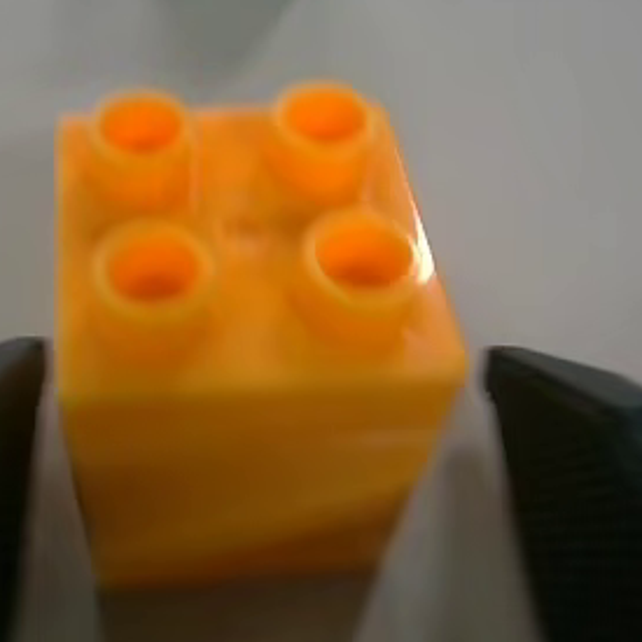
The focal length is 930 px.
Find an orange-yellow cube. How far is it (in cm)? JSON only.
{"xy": [262, 360], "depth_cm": 7.7}
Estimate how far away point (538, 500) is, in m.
0.09
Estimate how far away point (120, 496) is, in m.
0.09
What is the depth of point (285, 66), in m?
0.16
